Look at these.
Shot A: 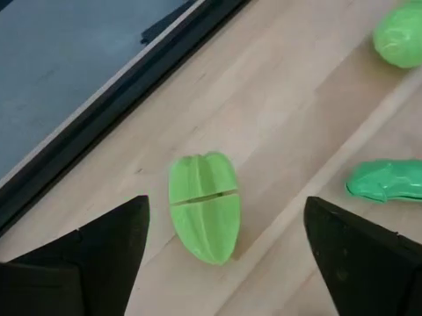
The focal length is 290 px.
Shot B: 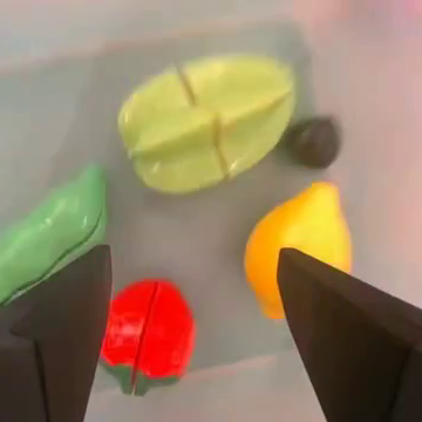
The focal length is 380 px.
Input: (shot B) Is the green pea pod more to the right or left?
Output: Left.
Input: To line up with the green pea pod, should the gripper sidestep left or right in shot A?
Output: Right.
